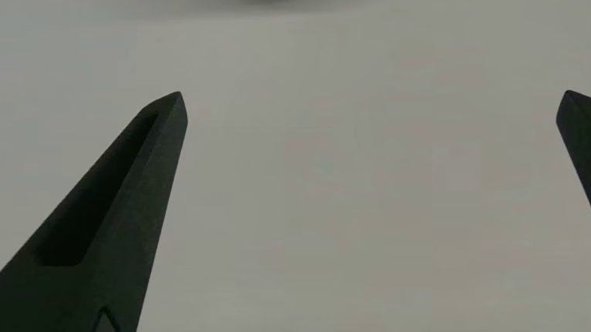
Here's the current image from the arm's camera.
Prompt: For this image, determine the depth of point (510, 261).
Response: 19.3 centimetres

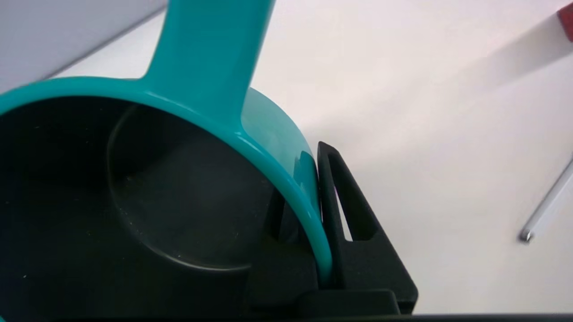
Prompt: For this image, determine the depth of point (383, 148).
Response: 31.6 centimetres

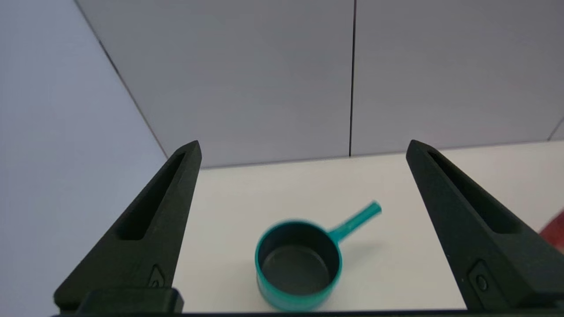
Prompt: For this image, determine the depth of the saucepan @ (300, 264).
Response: 42.3 centimetres

